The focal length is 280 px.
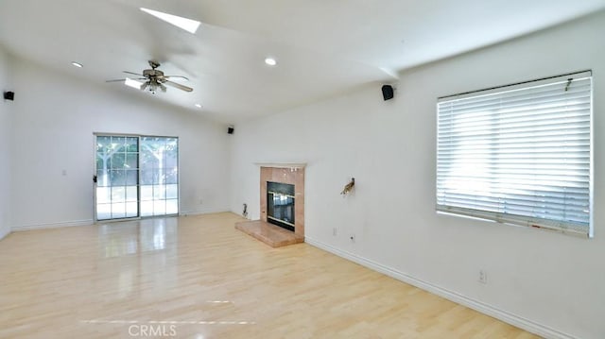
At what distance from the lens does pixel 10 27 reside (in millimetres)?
3818

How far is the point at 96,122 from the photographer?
19.8 feet

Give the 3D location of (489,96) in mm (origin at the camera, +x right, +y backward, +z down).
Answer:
(1673, -2523, -652)

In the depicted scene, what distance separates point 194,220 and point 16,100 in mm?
4026

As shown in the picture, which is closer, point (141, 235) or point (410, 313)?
point (410, 313)

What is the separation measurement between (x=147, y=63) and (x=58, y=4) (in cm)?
122

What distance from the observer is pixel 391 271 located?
338cm

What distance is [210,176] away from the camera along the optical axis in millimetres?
7539

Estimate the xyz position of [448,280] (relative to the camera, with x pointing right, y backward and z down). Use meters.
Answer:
(1.47, -2.83, 1.12)

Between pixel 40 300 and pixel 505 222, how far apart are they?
438 centimetres

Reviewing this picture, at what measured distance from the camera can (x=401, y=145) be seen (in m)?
3.27

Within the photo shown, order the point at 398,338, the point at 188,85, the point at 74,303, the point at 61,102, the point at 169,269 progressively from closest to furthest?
1. the point at 398,338
2. the point at 74,303
3. the point at 169,269
4. the point at 188,85
5. the point at 61,102

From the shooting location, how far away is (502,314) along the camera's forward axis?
2.43 m

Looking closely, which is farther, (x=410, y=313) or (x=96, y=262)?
(x=96, y=262)

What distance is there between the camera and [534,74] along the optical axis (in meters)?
2.25

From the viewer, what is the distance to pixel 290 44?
2777mm

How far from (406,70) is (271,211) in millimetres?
3852

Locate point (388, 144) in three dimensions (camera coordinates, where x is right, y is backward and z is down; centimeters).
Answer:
(105, -342, -30)

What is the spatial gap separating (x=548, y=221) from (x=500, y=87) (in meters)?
1.16

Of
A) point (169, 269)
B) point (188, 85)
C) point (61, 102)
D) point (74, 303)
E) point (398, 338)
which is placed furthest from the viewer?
point (61, 102)

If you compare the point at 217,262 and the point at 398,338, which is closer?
the point at 398,338

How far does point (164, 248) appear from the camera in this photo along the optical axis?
4434 millimetres

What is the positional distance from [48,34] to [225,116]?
347cm
